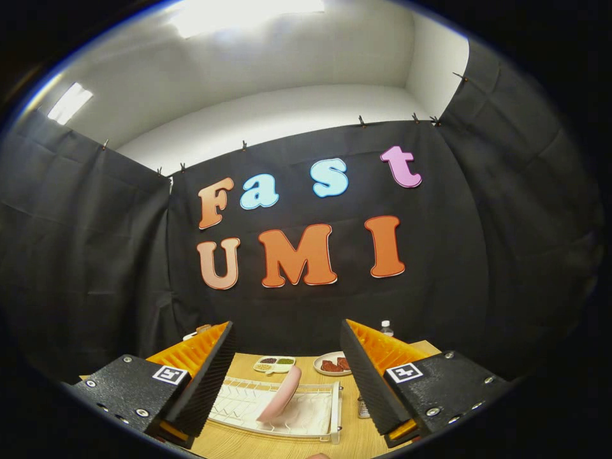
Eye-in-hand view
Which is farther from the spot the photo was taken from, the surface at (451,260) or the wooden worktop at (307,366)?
the surface at (451,260)

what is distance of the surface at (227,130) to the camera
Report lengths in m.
1.654 metres

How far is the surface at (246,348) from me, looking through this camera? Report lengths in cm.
86.2 centimetres

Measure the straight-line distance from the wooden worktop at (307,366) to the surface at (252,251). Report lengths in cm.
65.8 centimetres

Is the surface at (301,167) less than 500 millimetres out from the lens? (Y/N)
N

